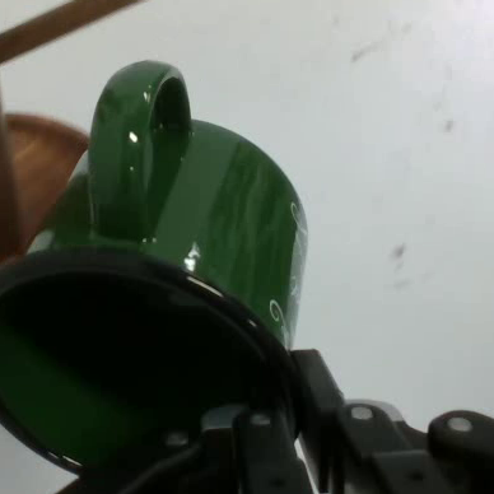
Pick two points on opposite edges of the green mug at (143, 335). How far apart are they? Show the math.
Actual size ~ 10.3 cm
Edge pixels: (62, 465), (262, 150)
Size in the image = sqrt((262 - 62)**2 + (465 - 150)**2) = 373 px
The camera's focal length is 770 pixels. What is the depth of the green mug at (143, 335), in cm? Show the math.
Depth = focal length * actual size / size in the image = 770 * 10.3 / 373 = 21.3 cm
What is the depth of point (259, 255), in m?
0.183
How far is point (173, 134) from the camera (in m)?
0.197
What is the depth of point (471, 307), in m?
0.395
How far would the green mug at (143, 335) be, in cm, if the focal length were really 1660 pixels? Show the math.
Depth = focal length * actual size / size in the image = 1660 * 10.3 / 373 = 45.8 cm
